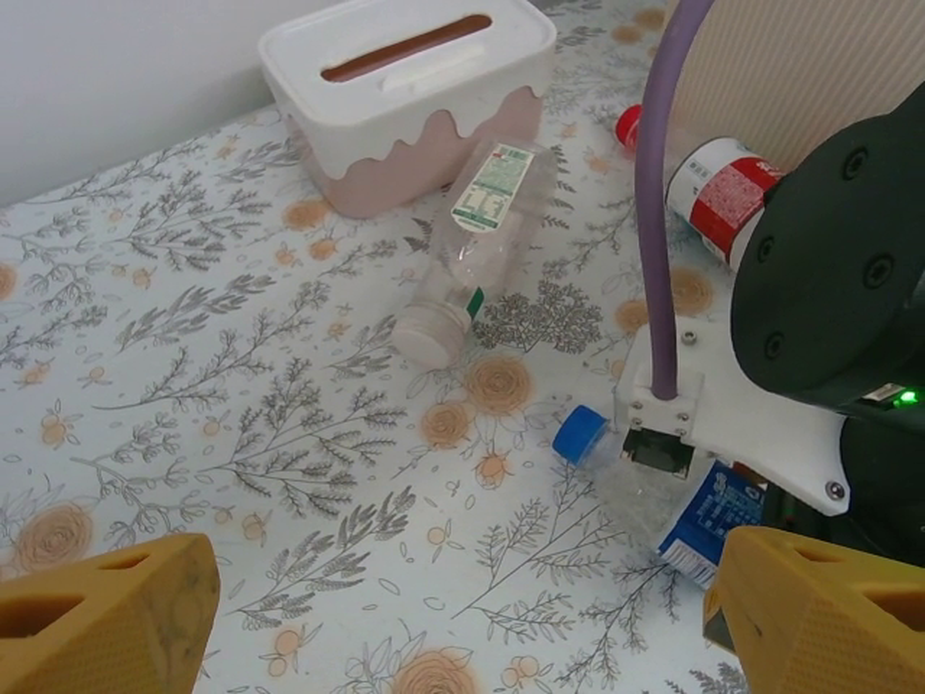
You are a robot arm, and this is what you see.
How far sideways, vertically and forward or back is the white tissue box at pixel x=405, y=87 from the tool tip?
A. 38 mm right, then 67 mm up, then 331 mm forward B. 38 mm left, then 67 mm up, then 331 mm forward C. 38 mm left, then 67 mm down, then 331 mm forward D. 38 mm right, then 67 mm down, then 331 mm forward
B
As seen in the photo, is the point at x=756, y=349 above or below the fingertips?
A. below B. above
B
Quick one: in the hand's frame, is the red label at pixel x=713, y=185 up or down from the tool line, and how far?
11 mm up
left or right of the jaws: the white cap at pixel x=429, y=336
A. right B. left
B
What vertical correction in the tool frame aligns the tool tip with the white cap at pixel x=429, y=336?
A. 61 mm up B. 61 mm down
B
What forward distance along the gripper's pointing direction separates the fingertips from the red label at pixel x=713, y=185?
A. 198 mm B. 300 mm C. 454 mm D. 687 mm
B
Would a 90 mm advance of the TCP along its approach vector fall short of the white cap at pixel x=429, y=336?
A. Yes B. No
A
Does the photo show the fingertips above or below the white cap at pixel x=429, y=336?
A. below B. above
A
